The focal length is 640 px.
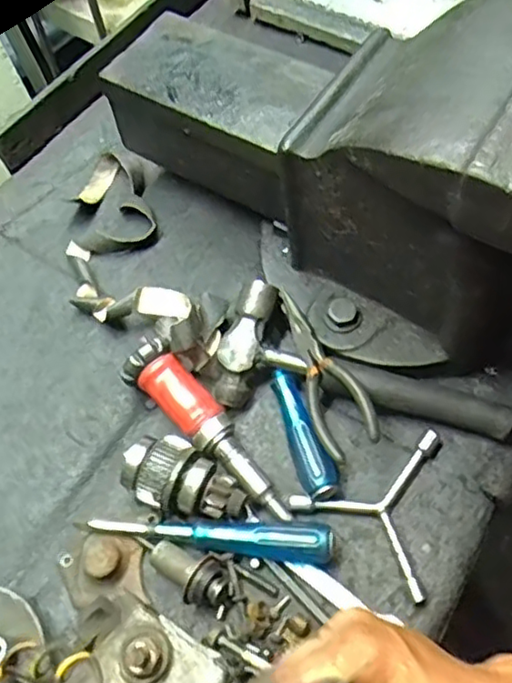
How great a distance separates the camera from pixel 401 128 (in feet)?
1.173

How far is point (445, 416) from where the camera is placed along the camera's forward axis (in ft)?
1.705

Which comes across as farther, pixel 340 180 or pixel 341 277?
pixel 341 277

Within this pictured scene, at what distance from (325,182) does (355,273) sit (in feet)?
0.354

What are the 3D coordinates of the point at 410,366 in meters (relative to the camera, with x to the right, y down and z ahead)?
(0.128, 0.020, 0.524)

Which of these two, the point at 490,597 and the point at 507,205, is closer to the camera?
the point at 507,205

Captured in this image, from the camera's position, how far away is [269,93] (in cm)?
52.0

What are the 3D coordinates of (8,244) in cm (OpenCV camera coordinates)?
(-25.1, -10.1, 66.9)

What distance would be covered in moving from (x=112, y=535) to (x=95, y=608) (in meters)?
0.200

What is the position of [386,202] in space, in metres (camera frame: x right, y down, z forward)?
(0.087, -0.093, 0.415)

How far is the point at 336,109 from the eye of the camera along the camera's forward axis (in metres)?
0.446

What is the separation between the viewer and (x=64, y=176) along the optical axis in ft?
2.318

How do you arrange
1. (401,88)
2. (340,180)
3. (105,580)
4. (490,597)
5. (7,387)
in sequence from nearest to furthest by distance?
(401,88) < (340,180) < (105,580) < (7,387) < (490,597)

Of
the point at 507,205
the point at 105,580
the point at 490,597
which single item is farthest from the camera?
the point at 490,597

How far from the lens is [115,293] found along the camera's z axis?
63.6 centimetres

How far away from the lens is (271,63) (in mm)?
531

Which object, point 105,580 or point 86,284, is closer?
point 105,580

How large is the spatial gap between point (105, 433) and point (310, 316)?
0.654ft

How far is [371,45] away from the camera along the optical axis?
47.6 centimetres

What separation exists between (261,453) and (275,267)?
0.165 metres

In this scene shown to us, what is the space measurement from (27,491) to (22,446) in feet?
0.129

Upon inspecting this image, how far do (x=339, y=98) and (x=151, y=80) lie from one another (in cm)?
18.2

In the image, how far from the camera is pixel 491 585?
1.271m
